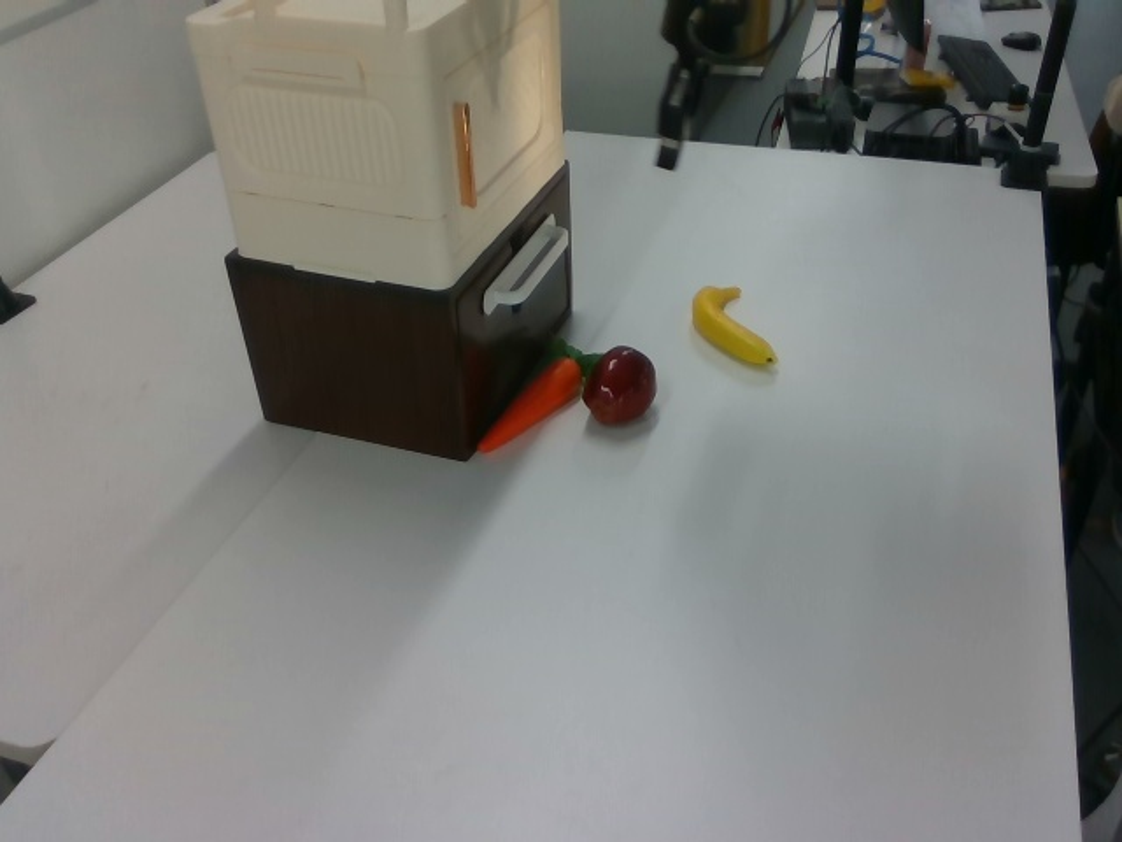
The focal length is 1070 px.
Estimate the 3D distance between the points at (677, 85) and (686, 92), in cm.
1.7
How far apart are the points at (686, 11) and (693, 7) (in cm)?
0.7
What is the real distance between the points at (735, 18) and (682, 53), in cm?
5.5
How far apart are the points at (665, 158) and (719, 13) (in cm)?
16.1
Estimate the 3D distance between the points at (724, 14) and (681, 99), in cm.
8.2
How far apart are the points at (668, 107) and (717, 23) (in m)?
0.085
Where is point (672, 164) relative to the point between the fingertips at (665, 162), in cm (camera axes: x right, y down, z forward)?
0.6, 0.4, -0.9
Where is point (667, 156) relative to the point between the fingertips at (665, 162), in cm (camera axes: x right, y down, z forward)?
0.0, -0.1, -1.7
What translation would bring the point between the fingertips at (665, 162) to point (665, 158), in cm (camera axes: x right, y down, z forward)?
-0.2, 0.1, -1.7
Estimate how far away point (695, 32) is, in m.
0.971
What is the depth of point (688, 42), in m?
0.979
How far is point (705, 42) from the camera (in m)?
0.975
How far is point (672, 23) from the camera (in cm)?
98.1
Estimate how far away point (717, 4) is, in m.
0.976
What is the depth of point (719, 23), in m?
0.965
